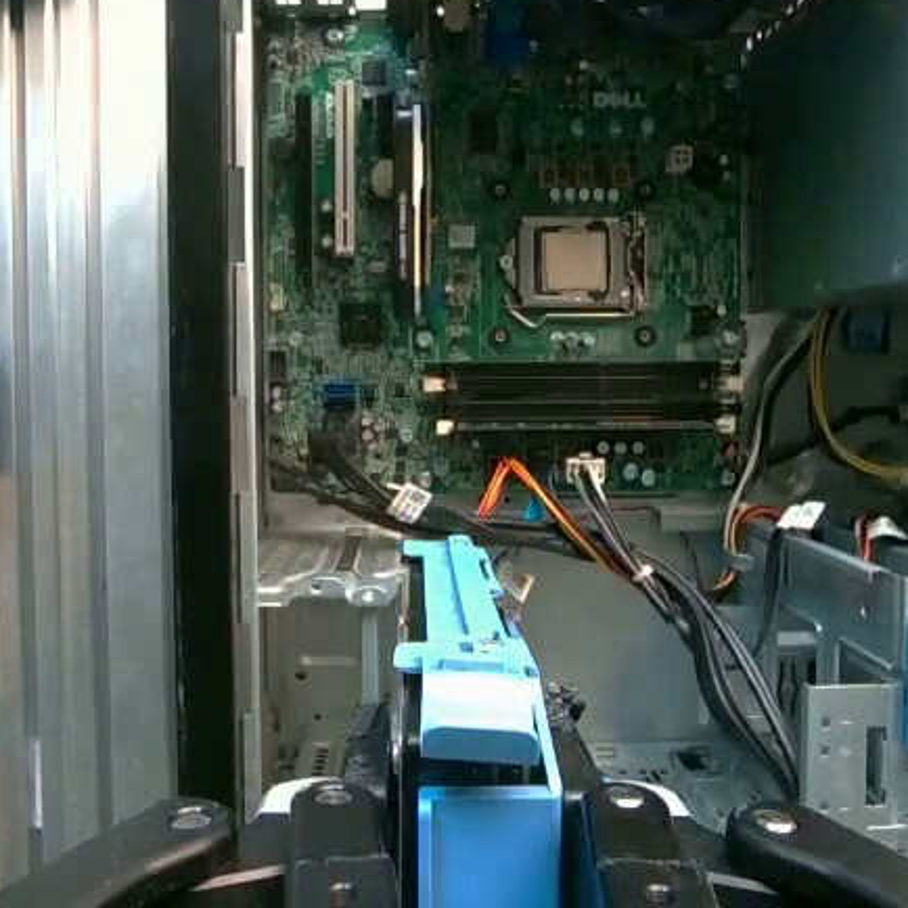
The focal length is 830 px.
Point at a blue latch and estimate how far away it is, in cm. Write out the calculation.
Position in the image: (475, 666)
Edges: (396, 653), (527, 649)
Size in pixels = sqrt((527 - 396)**2 + (653 - 649)**2) = 131 px
Physical size ~ 2.3 cm
Distance from the camera = focal length * physical size / size in pixels = 830 * 2.3 / 131 = 14.6 cm
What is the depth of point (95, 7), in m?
0.439
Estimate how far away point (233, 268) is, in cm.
27.3
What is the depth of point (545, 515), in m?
0.391
